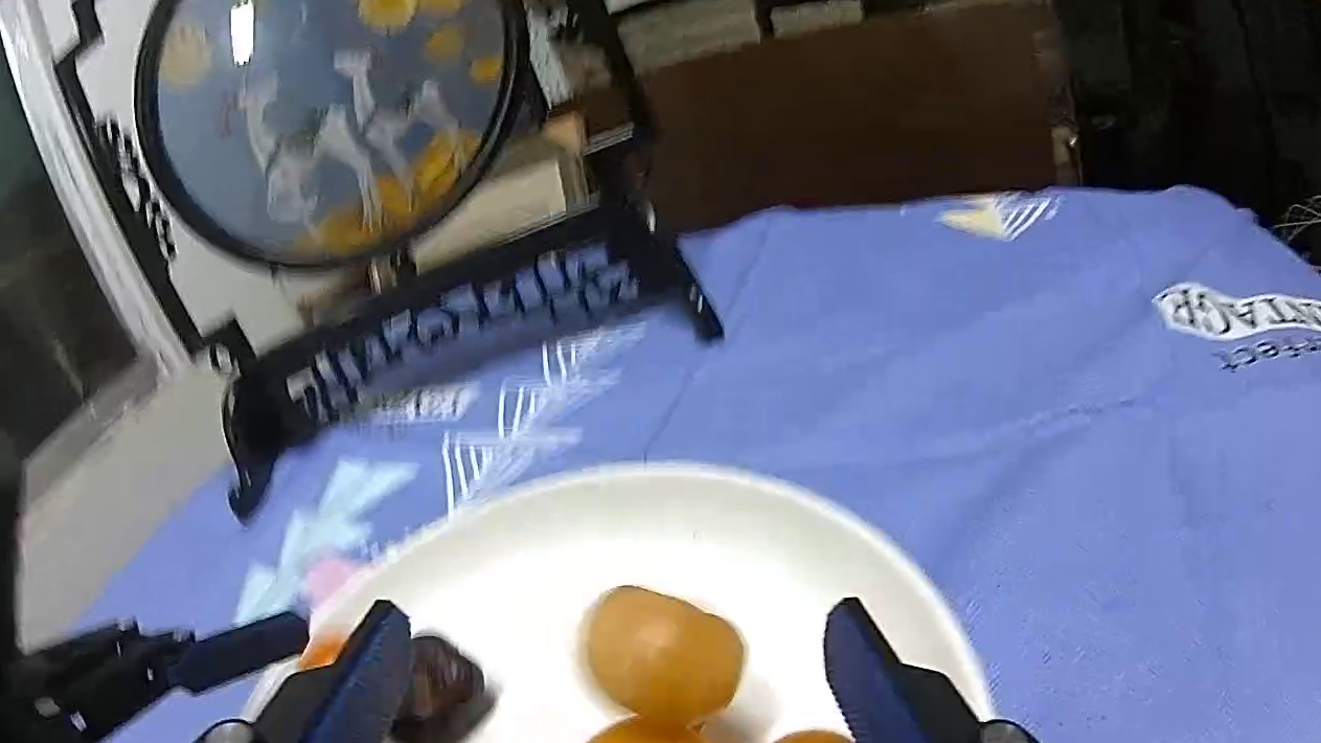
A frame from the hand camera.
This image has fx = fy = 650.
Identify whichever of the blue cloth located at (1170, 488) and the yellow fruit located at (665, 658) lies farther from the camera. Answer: the blue cloth
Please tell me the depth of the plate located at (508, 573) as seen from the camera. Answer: 25.8 centimetres
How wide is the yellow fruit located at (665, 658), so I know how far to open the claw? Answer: 4.2 centimetres
